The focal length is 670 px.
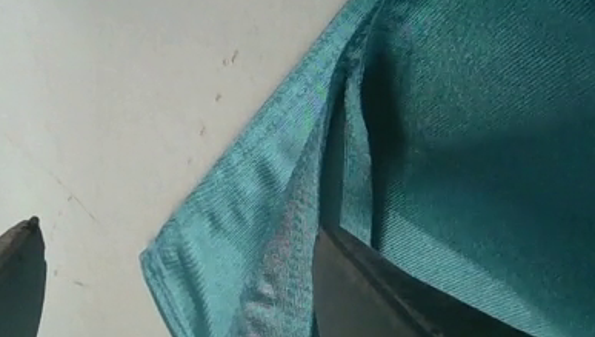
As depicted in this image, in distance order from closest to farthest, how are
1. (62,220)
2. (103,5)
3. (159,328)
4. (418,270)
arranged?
(418,270)
(103,5)
(159,328)
(62,220)

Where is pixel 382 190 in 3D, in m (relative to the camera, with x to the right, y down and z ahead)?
(0.019, 0.005, 0.160)

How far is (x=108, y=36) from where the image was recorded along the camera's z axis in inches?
9.47

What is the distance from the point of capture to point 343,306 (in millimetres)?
123

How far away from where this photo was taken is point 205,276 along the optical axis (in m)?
0.23

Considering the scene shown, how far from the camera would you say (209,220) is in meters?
0.22

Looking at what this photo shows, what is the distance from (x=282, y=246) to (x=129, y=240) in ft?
0.35

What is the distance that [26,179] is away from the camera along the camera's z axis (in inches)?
13.82

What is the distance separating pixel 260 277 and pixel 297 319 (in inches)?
0.63

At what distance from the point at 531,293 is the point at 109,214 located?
0.19 m

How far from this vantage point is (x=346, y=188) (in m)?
0.16

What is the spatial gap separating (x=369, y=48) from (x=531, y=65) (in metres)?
0.03

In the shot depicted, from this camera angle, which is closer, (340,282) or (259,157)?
(340,282)

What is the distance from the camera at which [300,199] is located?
17.2cm

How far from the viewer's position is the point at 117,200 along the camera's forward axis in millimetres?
269

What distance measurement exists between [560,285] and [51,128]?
242 mm

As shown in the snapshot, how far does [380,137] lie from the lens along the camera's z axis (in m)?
0.16

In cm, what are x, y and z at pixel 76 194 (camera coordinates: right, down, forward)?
(-10.5, 1.2, 30.2)

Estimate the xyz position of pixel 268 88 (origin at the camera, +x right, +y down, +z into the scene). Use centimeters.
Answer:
(-0.9, -2.2, 18.3)

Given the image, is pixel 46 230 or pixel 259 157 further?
pixel 46 230

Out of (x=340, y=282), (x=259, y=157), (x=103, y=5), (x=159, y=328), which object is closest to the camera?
(x=340, y=282)

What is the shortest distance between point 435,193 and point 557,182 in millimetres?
27
